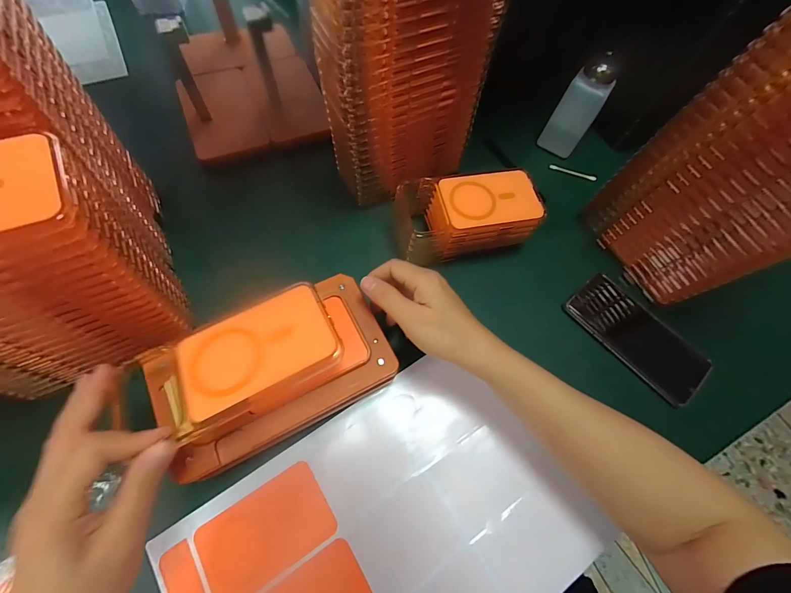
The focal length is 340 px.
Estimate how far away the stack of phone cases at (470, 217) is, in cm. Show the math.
Endpoints: (394, 235), (542, 201)
Real size: about 18.7 cm
Size in the image = sqrt((542 - 394)^2 + (235 - 201)^2) = 152 px
Distance = focal length * real size / size in the image = 340 * 18.7 / 152 = 41.8 cm
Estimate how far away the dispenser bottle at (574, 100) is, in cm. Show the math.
Endpoints: (611, 51), (551, 153)
Real size: about 16.6 cm
Size in the image = sqrt((611 - 551)^2 + (153 - 51)^2) = 118 px
Distance = focal length * real size / size in the image = 340 * 16.6 / 118 = 47.8 cm
